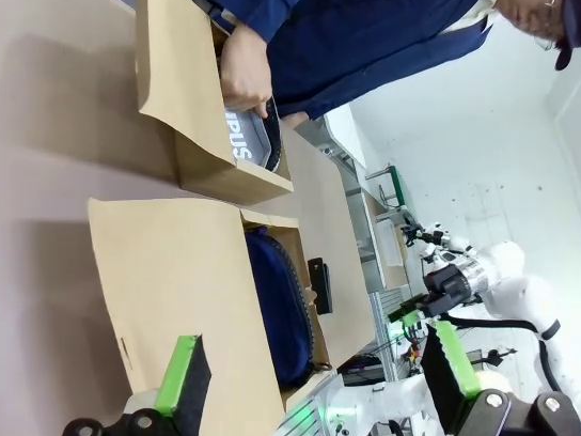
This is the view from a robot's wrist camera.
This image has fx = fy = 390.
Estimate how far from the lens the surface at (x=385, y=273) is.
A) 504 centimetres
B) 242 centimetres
B
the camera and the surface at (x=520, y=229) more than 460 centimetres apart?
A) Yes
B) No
B
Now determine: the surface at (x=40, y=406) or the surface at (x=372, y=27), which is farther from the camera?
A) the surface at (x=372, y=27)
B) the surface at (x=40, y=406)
A
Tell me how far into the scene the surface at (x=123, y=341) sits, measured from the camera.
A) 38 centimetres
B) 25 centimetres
B
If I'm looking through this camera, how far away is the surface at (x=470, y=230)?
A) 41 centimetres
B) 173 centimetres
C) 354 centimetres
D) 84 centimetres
C
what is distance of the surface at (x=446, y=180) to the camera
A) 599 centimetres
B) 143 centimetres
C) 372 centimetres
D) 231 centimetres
C
